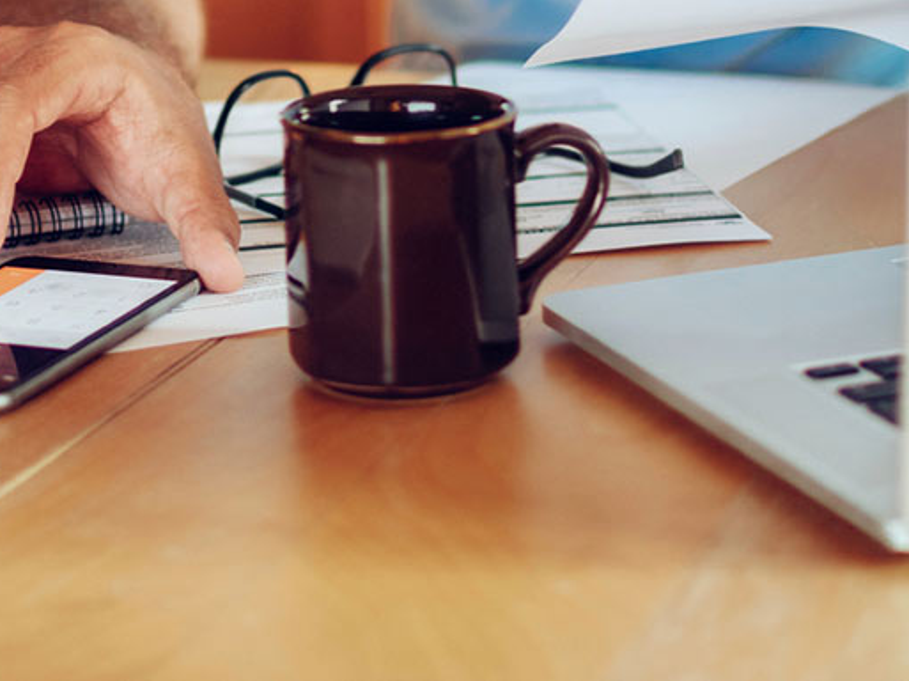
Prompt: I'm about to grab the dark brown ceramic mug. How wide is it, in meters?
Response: 0.077 metres

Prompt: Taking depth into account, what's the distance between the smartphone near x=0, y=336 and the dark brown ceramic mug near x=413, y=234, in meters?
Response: 0.155 metres

